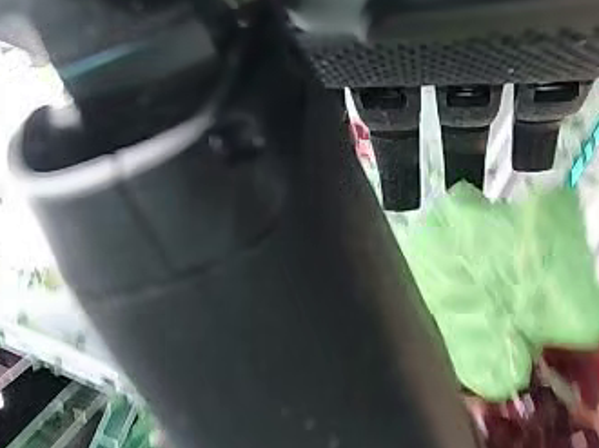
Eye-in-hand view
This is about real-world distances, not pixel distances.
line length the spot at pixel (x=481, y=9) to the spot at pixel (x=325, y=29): 1.8 centimeters
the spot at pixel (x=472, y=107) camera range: 13.4 centimeters
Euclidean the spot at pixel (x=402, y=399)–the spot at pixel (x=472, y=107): 8.6 centimeters
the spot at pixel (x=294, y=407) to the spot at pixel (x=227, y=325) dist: 1.5 centimeters
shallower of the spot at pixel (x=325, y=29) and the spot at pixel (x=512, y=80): the spot at pixel (x=325, y=29)
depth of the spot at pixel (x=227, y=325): 6.2 centimeters
